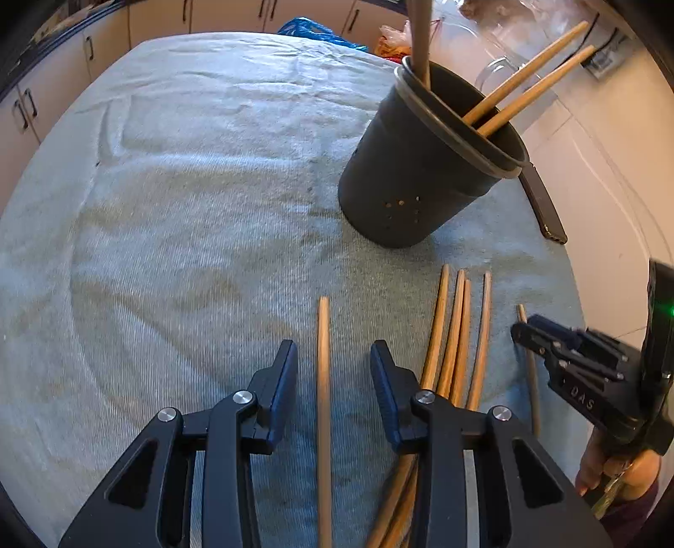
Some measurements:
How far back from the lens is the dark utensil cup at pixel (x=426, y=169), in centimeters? approximately 10.5 cm
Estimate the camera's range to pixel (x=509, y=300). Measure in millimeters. approximately 194 mm
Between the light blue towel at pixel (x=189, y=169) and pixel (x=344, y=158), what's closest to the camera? the light blue towel at pixel (x=189, y=169)
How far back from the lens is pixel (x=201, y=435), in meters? approximately 0.063 m
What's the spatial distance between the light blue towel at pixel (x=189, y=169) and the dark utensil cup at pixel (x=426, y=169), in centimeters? approximately 14.8 cm
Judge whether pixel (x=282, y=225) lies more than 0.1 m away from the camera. yes
